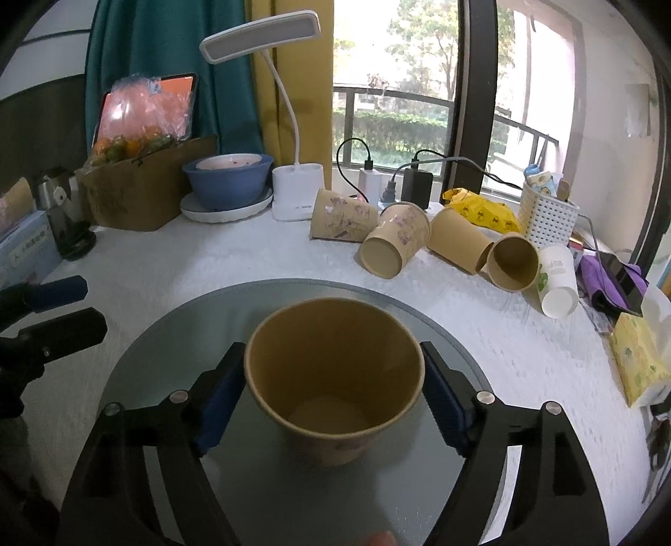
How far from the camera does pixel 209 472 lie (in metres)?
0.110

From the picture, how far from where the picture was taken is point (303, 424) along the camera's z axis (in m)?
0.145

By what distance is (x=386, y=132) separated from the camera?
1.599 meters

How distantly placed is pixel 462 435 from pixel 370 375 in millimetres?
77

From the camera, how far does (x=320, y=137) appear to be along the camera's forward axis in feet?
1.350

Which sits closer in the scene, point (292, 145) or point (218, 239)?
point (218, 239)

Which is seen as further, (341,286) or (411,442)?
(341,286)

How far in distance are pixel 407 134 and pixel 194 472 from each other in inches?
76.51

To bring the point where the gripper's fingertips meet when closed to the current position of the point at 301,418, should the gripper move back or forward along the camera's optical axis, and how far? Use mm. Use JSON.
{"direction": "forward", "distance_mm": 19}

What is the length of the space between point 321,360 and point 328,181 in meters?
0.397

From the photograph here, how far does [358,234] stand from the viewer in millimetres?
337

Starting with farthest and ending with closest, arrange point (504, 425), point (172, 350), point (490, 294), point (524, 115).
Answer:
point (524, 115) → point (490, 294) → point (172, 350) → point (504, 425)

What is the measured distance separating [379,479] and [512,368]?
0.509 feet

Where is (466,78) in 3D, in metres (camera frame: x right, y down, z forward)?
(0.263, -0.384, 0.346)

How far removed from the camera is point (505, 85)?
1334mm

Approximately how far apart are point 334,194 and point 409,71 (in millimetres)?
1557

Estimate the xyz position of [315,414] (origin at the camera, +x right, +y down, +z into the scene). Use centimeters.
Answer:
(-1.1, 9.1, 15.1)

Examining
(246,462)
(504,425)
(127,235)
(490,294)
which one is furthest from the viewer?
(127,235)

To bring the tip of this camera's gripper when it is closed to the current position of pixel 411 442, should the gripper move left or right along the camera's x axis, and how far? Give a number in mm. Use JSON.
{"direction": "right", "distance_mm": 50}

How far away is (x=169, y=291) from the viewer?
0.247 meters

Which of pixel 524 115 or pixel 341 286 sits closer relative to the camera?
pixel 341 286

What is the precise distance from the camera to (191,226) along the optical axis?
379 mm

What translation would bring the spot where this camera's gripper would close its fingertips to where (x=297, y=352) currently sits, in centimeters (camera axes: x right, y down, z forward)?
(-1.9, 0.5, 0.4)

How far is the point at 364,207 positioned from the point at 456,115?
0.341 m

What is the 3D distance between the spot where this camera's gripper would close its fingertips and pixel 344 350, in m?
0.012

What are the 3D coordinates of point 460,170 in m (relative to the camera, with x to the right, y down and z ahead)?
(0.260, -0.211, 0.449)

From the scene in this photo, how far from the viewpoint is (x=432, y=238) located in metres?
0.324
